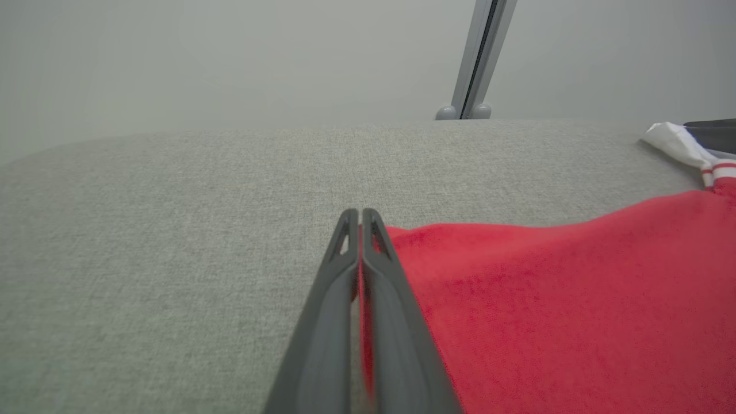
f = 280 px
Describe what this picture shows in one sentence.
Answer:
A dark two-fingered gripper is over a grey textured surface beside a piece of red fabric, with a pale wall and a metal post behind.
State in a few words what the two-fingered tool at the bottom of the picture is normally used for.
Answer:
Grasping and holding objects
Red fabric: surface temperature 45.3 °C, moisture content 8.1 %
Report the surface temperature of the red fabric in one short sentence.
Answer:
The red fabric's surface temperature is 45.3 °C.
Which object lies further away from the lens, the spot at pixel (604, 165) or the spot at pixel (325, 59)? Return JSON.
Answer:
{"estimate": "spot at pixel (325, 59)"}
delta depth the grey metal post at (480, 58) vs the spot at pixel (383, 157), in millimeters? Return JSON.
Answer:
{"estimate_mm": 287}
I want to know how far the spot at pixel (257, 162) is from the camera. Give it in millimeters. Return JSON.
Answer:
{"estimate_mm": 212}
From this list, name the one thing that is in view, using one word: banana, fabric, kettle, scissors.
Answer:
Fabric
